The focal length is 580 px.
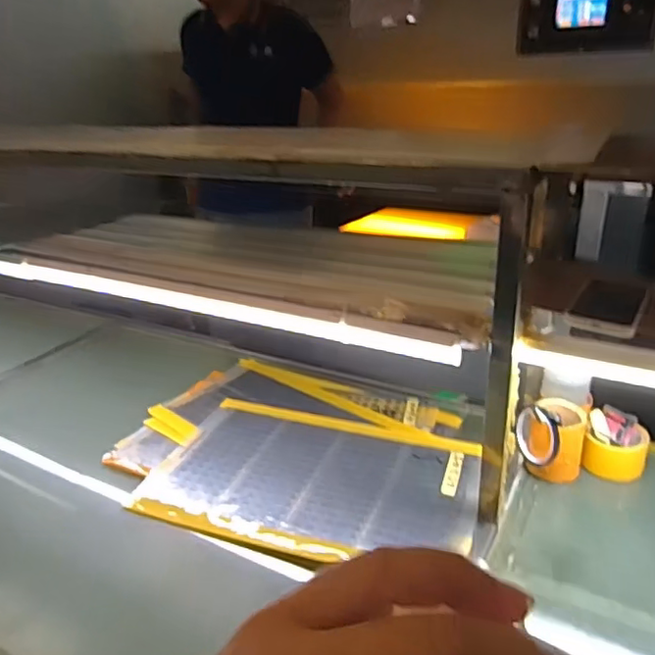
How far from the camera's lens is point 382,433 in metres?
1.033

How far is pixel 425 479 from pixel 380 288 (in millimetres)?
333

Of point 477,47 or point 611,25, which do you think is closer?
point 611,25

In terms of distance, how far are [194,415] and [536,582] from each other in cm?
65.1

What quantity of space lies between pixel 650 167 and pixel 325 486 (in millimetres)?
1820

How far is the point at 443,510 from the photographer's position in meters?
0.861

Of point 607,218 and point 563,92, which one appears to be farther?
point 563,92

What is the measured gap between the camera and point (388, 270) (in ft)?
3.435

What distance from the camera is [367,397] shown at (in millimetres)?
1151

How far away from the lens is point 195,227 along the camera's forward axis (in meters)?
1.193

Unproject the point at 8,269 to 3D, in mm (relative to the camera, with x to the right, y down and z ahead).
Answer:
(-612, -112, 1110)

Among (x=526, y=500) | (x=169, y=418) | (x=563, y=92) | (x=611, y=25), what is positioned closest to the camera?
(x=526, y=500)

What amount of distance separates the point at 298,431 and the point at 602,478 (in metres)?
0.513

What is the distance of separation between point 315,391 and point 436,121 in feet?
3.628

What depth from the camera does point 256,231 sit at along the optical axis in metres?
1.140

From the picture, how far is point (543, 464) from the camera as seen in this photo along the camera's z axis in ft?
2.947

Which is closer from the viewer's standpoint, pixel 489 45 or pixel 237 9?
pixel 237 9

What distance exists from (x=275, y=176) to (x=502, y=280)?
0.334m

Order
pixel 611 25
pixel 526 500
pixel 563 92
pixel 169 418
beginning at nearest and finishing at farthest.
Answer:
pixel 526 500 → pixel 169 418 → pixel 611 25 → pixel 563 92

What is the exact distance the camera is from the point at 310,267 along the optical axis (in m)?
1.087

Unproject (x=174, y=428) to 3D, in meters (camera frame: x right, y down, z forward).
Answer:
(-0.283, 0.185, 1.067)

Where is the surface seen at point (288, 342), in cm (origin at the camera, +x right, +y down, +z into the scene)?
(-9.6, 3.8, 144.1)

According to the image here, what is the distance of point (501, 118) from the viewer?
180.2 centimetres
